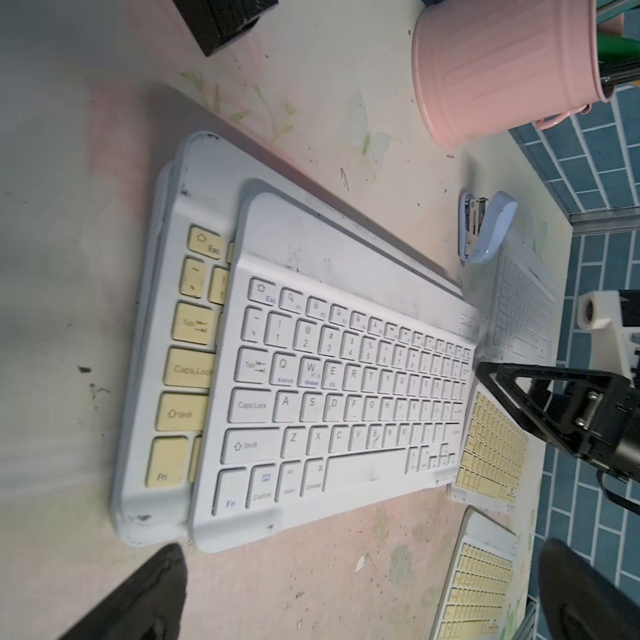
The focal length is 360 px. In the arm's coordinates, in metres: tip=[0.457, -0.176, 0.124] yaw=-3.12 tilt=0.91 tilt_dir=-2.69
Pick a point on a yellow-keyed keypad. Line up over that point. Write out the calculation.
Yellow-keyed keypad: pixel (168, 454)
Going straight down, the gripper lands at: (213, 454)
Offset right in the picture ≈ -0.015 m
Offset up in the picture ≈ 0.004 m
Picture right, in the arm's axes = (cos(yaw), sin(yaw)) = (cos(-3.12), sin(-3.12)) = (-1.000, -0.022)
Picture up, in the arm's axes = (-sin(yaw), cos(yaw)) = (0.022, -1.000)
Move = offset right · picture right + offset up · picture up = -0.015 · (-1.000, -0.022) + 0.004 · (0.022, -1.000) = (0.015, -0.004) m
New position = tip + move = (0.457, -0.176) + (0.015, -0.004) = (0.472, -0.180) m
Length of the move = √(0.015² + (-0.004)²) = 0.016 m
Lined up before the move (within 0.02 m)? 0.016 < 0.02, so yes
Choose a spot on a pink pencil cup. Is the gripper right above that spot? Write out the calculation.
Pink pencil cup: pixel (503, 56)
Going straight down, the gripper lands at: (213, 454)
Offset right in the picture ≈ 0.177 m
Offset up in the picture ≈ 0.198 m
Picture right, in the arm's axes = (cos(yaw), sin(yaw)) = (cos(-3.12), sin(-3.12)) = (-1.000, -0.022)
Picture up, in the arm's axes = (-sin(yaw), cos(yaw)) = (0.022, -1.000)
Move = offset right · picture right + offset up · picture up = 0.177 · (-1.000, -0.022) + 0.198 · (0.022, -1.000) = (-0.173, -0.202) m
New position = tip + move = (0.457, -0.176) + (-0.173, -0.202) = (0.284, -0.378) m
Length of the move = √((-0.173)² + (-0.202)²) = 0.266 m
Lined up (within 0.02 m)? 0.266 ≥ 0.02, so no
